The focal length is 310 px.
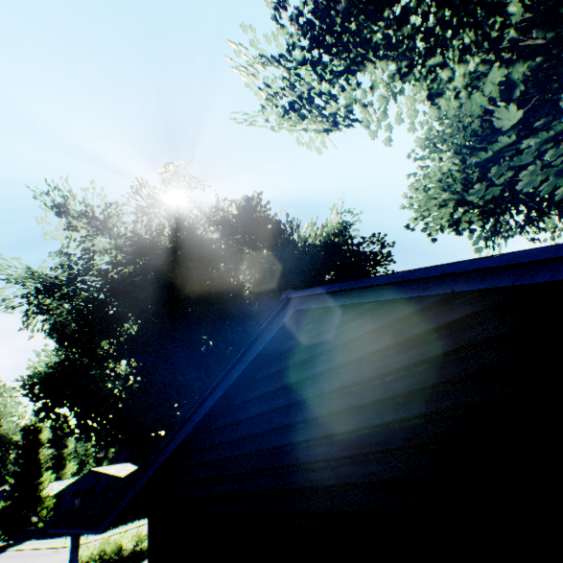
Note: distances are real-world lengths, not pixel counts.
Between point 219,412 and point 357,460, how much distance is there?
7.97ft

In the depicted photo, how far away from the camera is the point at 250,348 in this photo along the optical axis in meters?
3.89

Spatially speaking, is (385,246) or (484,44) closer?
(484,44)

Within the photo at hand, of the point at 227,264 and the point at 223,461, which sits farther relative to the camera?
the point at 227,264

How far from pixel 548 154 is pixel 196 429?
34.5ft

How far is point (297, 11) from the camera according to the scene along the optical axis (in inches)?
275

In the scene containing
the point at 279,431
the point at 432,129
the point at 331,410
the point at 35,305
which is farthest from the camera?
the point at 35,305

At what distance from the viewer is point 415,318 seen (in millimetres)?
3027

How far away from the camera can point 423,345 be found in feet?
9.58

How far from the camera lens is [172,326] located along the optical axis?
1919 centimetres

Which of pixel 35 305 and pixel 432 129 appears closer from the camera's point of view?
pixel 432 129

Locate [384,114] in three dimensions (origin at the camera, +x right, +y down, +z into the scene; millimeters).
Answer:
(3323, -5377, 10133)

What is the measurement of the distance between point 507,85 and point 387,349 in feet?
30.6

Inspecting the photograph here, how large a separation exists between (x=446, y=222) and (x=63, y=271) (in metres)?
19.5

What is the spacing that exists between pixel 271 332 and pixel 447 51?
31.6ft

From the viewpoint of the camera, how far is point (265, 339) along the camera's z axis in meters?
3.74

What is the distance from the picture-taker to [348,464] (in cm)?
318

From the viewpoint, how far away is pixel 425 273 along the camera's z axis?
96.5 inches

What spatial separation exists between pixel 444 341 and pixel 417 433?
88cm

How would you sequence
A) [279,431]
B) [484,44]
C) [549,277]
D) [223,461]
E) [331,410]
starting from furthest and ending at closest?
[484,44], [223,461], [279,431], [331,410], [549,277]

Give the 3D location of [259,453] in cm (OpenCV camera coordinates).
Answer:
(-30, 235, 410)

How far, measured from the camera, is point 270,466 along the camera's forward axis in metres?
3.91

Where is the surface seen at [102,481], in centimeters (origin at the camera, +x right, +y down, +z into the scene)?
(-2472, 2773, 4145)
